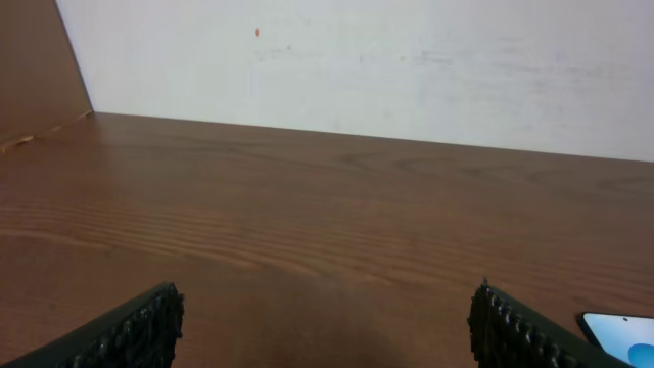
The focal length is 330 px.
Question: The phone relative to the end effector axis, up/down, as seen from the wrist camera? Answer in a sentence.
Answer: In the wrist camera image, the vertical offset of the phone from the gripper's pointing line is 0.156 m down.

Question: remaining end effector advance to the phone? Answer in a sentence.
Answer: In the pointing direction, the distance still to close between the jaws and the phone is 0.119 m.

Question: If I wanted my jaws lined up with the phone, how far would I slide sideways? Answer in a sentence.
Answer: Relative to the jaws, the side-to-side position of the phone is 0.239 m right.

